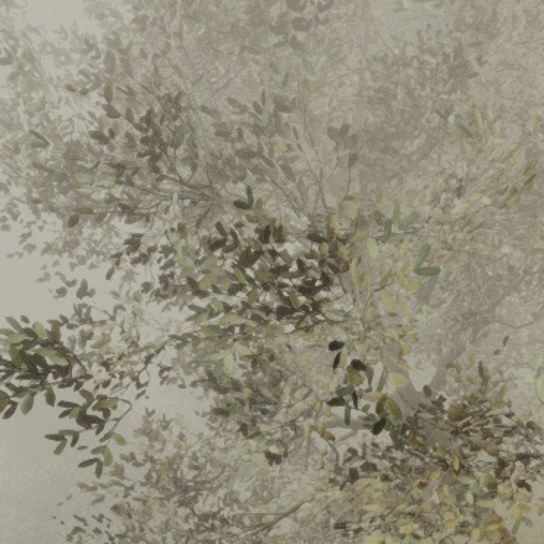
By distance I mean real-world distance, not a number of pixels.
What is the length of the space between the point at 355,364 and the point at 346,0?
6498mm

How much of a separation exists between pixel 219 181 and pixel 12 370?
9.41 ft

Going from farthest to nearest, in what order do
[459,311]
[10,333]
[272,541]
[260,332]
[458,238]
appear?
[459,311], [458,238], [272,541], [260,332], [10,333]

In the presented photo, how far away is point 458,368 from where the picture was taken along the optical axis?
4.98 meters

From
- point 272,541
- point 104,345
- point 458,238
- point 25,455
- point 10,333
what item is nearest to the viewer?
point 10,333

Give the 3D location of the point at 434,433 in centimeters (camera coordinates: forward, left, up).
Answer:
(909, -318, -320)

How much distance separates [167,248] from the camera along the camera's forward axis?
521 centimetres

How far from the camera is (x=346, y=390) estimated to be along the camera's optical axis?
3543 mm

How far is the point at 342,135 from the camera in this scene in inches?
242

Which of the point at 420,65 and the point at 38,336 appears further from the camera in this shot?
the point at 420,65

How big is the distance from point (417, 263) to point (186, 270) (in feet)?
8.04

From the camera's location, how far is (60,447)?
4.24 meters

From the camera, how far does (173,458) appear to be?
7811 mm

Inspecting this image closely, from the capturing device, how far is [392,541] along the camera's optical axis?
4.65 meters

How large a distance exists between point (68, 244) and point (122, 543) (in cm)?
469

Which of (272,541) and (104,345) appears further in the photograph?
(272,541)

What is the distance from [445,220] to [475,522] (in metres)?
3.08

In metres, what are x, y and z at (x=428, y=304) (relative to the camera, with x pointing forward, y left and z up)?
(8.90, -2.94, -0.64)

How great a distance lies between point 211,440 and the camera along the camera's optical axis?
33.8 feet

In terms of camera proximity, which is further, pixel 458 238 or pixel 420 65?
pixel 458 238

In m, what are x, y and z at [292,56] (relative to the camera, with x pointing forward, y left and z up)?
(8.49, -0.34, 3.73)

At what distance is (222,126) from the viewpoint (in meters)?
5.75

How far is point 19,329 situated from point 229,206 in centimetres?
256
